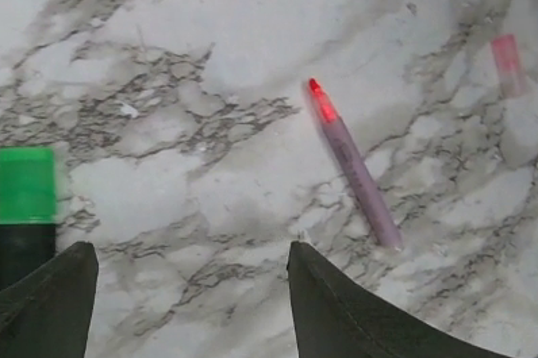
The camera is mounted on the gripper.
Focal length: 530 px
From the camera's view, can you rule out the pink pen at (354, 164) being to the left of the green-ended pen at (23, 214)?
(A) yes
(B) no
(A)
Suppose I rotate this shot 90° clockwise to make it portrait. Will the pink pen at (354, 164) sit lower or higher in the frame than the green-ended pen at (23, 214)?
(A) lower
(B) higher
(A)
